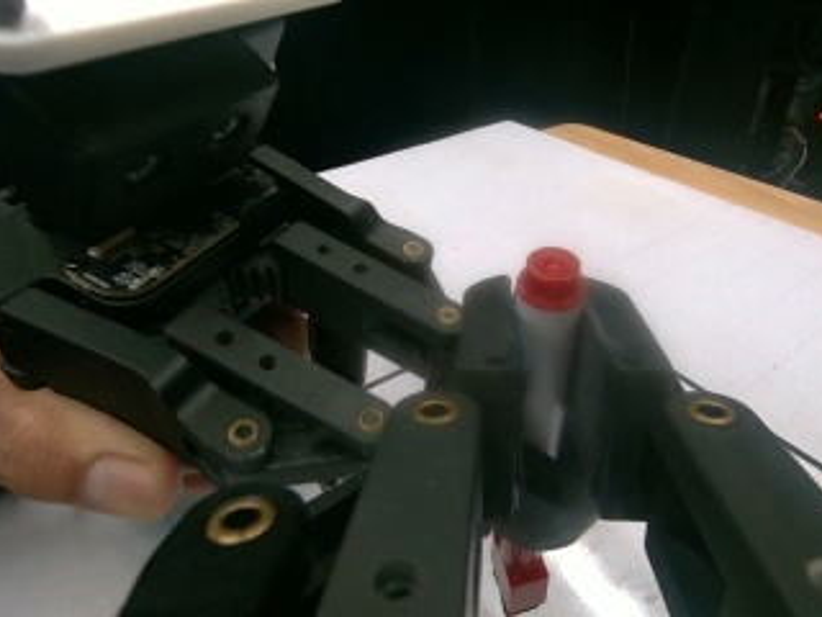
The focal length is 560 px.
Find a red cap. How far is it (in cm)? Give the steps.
Location: (550, 278)
Endpoints: (520, 278), (581, 278)
Size in pixels = 581 − 520 = 61 px
Real size ≈ 1.0 cm
Depth = focal length × real size ÷ size in pixels = 560 × 1.0 ÷ 61 = 9.2 cm
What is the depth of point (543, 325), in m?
0.09
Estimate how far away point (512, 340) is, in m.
0.09
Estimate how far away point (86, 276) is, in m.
0.10
